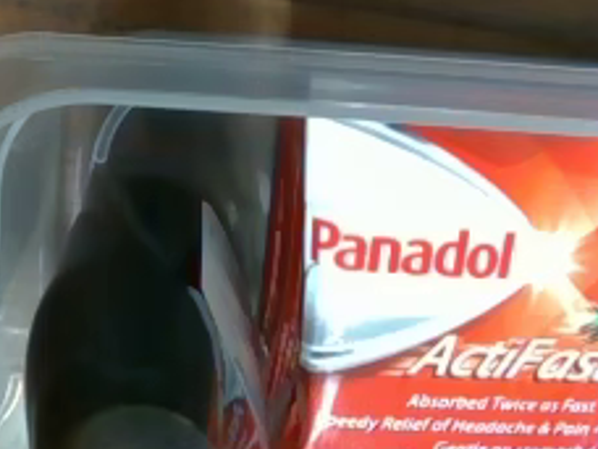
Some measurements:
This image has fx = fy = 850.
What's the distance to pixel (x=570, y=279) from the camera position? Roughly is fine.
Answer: 17 cm
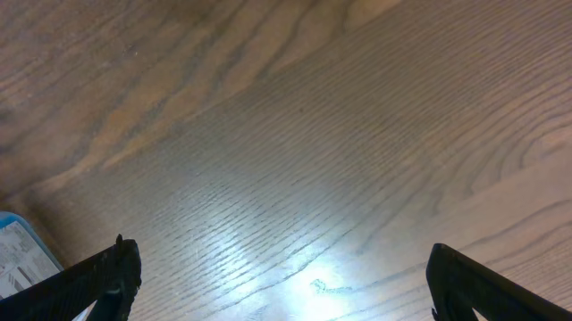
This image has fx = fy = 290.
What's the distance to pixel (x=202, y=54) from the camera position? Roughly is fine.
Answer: 22 cm
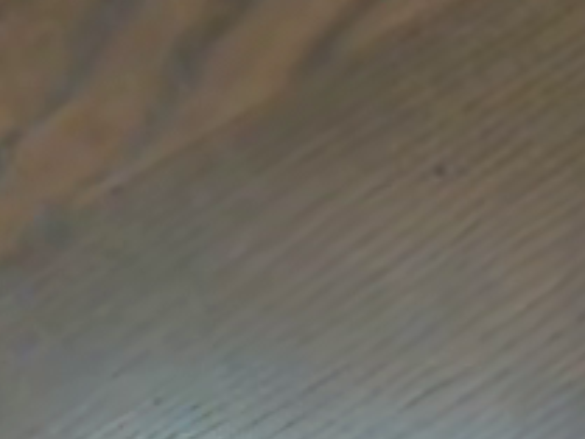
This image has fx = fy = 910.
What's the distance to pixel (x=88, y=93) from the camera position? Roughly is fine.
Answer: 23 cm
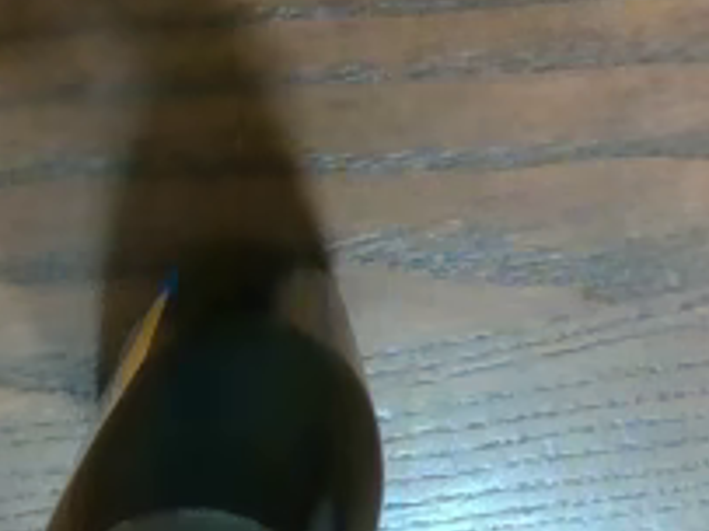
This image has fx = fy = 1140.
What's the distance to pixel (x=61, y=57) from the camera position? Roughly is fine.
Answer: 17 cm
